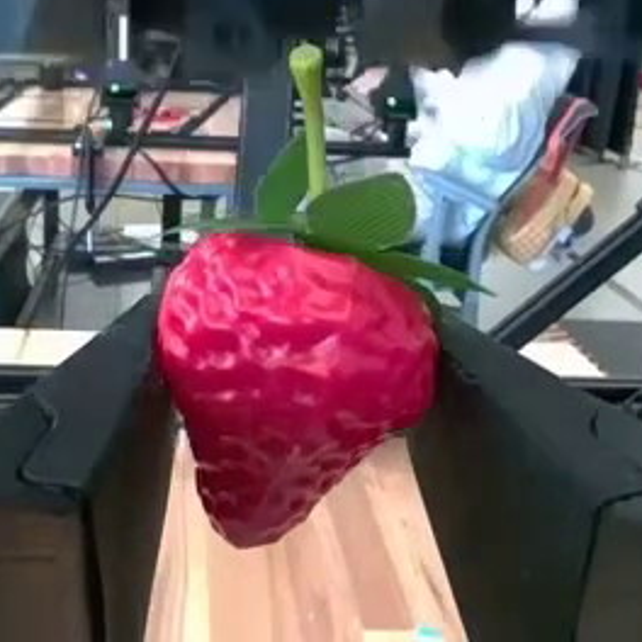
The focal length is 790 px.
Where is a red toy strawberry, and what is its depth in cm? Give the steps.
Position in the image: (297, 348)
Opposite edges: (192, 251), (434, 385)
Size in the image = sqrt((434 - 192)^2 + (385 - 251)^2) = 277 px
Actual size: about 3.3 cm
Distance from the camera = focal length * actual size / size in the image = 790 * 3.3 / 277 = 9.4 cm
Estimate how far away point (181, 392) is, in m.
0.09
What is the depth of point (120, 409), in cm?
7.3
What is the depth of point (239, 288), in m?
0.09
